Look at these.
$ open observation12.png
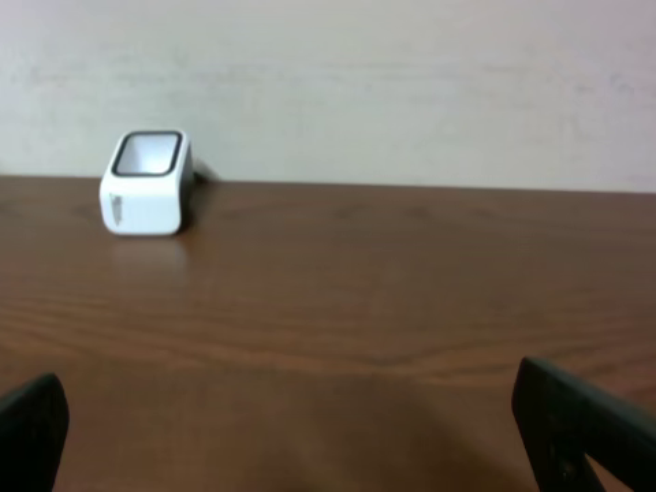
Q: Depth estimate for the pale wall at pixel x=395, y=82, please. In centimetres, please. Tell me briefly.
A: It's roughly 54.5 centimeters from the lens.
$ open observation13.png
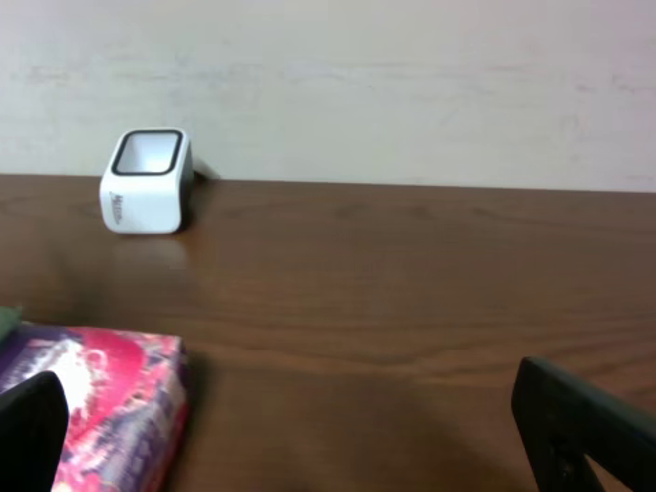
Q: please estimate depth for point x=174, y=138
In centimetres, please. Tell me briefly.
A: The depth is 50.2 centimeters.
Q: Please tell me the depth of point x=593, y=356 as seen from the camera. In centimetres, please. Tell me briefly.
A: Point x=593, y=356 sits about 34.8 centimeters away.
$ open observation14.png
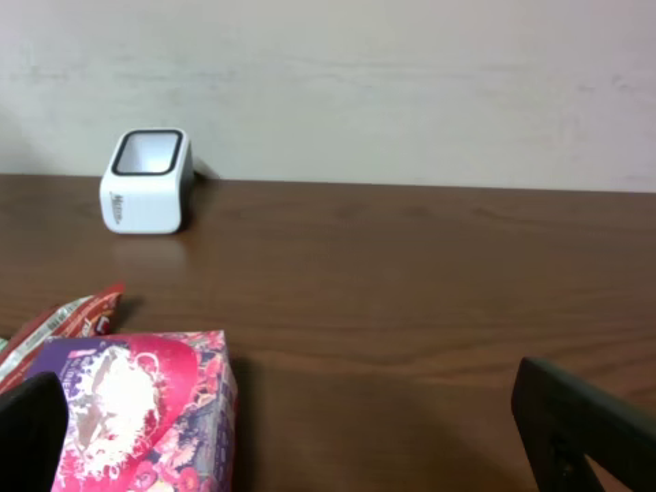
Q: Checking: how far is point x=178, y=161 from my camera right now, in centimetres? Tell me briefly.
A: The depth is 47.4 centimeters.
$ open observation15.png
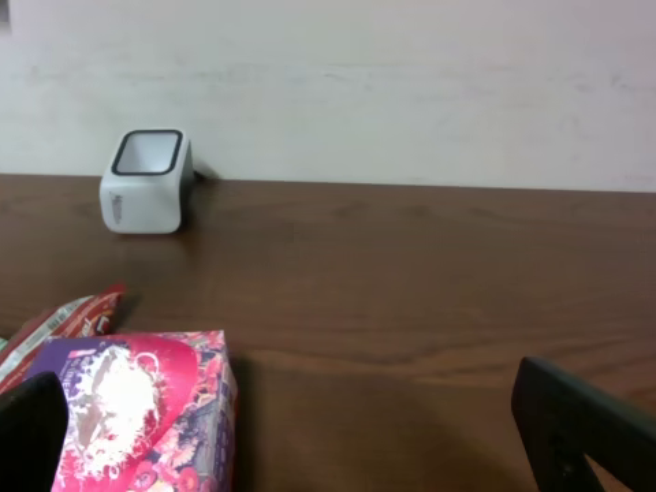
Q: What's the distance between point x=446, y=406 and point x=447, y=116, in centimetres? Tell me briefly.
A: That's roughly 38.0 centimeters.
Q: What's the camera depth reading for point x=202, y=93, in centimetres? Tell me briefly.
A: Somewhere near 55.5 centimeters.
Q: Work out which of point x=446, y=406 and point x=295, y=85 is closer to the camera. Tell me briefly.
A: Going with point x=446, y=406.
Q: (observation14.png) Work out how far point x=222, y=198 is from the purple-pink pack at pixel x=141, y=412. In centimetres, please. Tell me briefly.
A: approx 37.6 centimeters
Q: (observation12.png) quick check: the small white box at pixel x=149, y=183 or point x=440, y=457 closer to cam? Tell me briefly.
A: Point x=440, y=457 is closer.
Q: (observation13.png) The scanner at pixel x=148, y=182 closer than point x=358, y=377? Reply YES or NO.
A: NO.
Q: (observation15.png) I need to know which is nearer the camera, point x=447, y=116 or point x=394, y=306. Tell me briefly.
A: The nearer one is point x=394, y=306.
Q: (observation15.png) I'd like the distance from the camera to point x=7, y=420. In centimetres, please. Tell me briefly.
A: Close to 7.0 centimeters.
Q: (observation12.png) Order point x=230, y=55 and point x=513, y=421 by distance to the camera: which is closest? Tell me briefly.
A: Going with point x=513, y=421.
